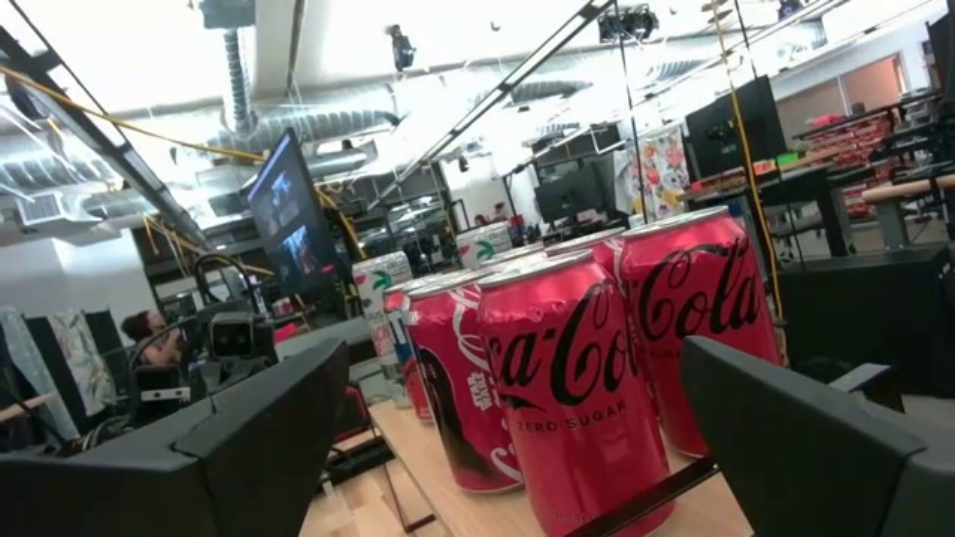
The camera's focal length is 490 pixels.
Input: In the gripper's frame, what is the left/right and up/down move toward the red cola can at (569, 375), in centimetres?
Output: The alignment correction needed for the red cola can at (569, 375) in the end effector's frame is 2.6 cm right and 5.0 cm down.
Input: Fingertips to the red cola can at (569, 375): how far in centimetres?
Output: About 9.0 cm from the red cola can at (569, 375).
